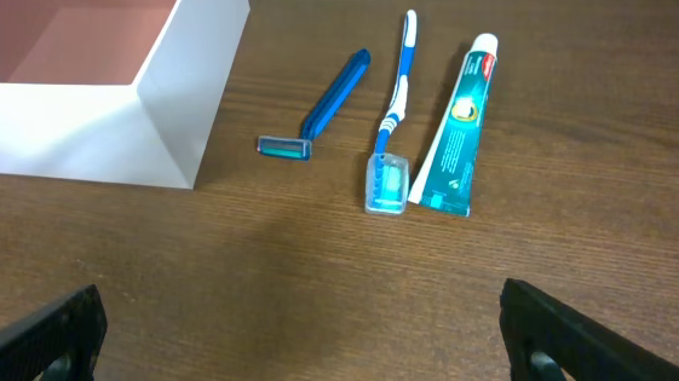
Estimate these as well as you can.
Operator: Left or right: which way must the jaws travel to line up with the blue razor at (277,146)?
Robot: left
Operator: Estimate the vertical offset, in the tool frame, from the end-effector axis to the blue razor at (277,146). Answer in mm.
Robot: down: 28
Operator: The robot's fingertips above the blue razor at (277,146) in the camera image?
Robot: no
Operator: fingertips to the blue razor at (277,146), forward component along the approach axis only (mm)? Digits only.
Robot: 170
